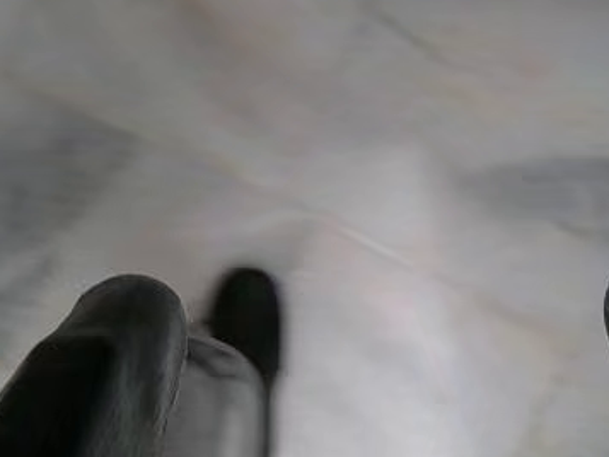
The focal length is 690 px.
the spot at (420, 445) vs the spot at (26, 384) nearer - the spot at (26, 384)
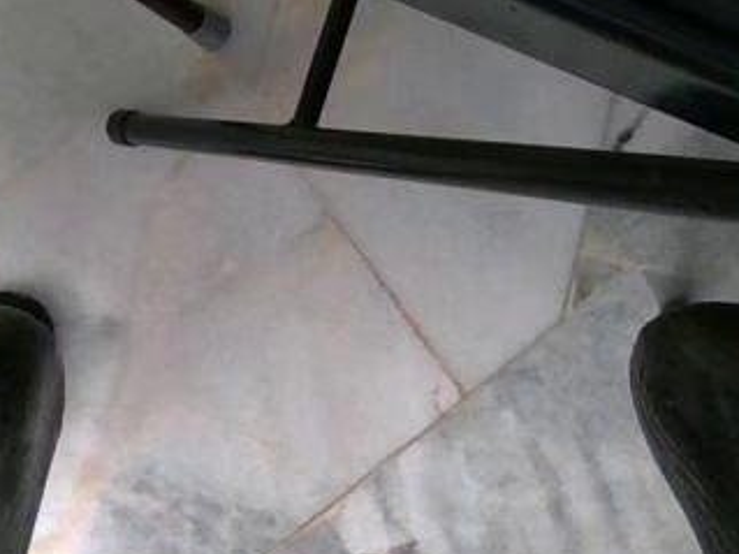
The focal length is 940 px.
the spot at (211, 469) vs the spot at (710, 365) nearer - the spot at (710, 365)
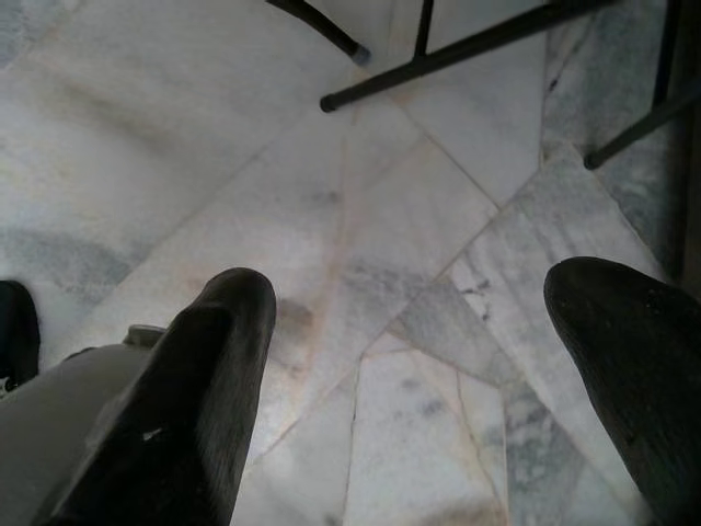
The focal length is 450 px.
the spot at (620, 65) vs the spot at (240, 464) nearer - the spot at (240, 464)
